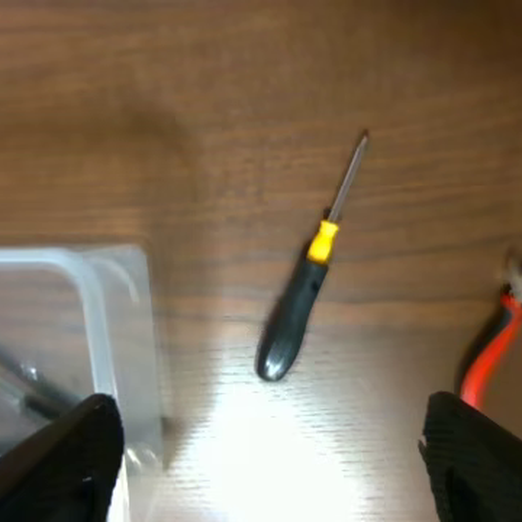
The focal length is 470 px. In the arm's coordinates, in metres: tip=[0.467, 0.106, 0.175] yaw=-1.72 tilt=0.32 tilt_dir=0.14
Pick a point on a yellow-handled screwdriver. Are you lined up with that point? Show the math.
Yellow-handled screwdriver: at (286, 328)
Spot straight below the gripper: (293, 283)
Gap right in the image ≈ -0.003 m
Gap up in the image ≈ -0.026 m
Image right, in the arm's axes = (cos(yaw), sin(yaw)) = (cos(-1.72), sin(-1.72)) = (-0.149, -0.989)
Image up, in the arm's axes = (-sin(yaw), cos(yaw)) = (0.989, -0.149)
Move = gap right × image right + gap up × image up = -0.003 × (-0.149, -0.989) + (-0.026) × (0.989, -0.149) = (-0.025, 0.007) m
New position = tip + move = (0.467, 0.106) + (-0.025, 0.007) = (0.442, 0.113) m
Distance to move = √((-0.025)² + 0.007²) = 0.026 m
Lined up (within 0.02 m)? 0.026 ≥ 0.02, so no
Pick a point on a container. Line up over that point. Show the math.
Container: at (47, 306)
Spot straight below the gripper: (293, 283)
Gap right in the image ≈ -0.155 m
Gap up in the image ≈ -0.022 m
Image right, in the arm's axes = (cos(yaw), sin(yaw)) = (cos(-1.72), sin(-1.72)) = (-0.149, -0.989)
Image up, in the arm's axes = (-sin(yaw), cos(yaw)) = (0.989, -0.149)
Move = gap right × image right + gap up × image up = -0.155 × (-0.149, -0.989) + (-0.022) × (0.989, -0.149) = (0.001, 0.157) m
New position = tip + move = (0.467, 0.106) + (0.001, 0.157) = (0.468, 0.263) m
Distance to move = √(0.001² + 0.157²) = 0.157 m
Lined up before the move (within 0.02 m)? 0.157 ≥ 0.02, so no
